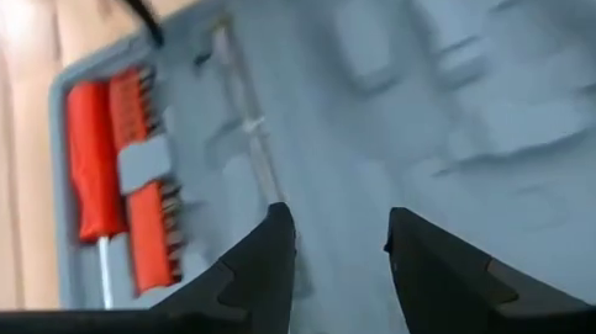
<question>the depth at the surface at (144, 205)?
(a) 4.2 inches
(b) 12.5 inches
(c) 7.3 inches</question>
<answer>c</answer>
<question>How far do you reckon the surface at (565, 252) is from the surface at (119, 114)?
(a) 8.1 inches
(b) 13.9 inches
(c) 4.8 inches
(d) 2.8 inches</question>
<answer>a</answer>
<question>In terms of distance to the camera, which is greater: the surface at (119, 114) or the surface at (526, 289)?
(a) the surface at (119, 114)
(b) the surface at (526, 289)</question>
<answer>a</answer>
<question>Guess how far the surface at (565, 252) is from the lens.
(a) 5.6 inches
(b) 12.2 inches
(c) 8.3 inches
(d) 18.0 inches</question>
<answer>a</answer>
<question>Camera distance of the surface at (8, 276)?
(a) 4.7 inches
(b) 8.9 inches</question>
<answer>b</answer>
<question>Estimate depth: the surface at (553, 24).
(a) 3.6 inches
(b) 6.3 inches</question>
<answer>b</answer>
